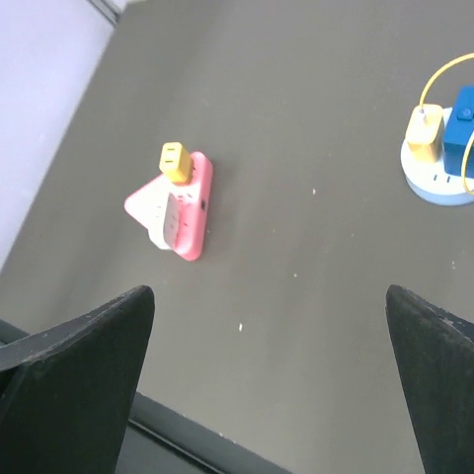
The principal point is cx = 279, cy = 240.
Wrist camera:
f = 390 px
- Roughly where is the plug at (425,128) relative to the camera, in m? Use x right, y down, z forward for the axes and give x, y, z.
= (0.137, -0.104, 0.361)
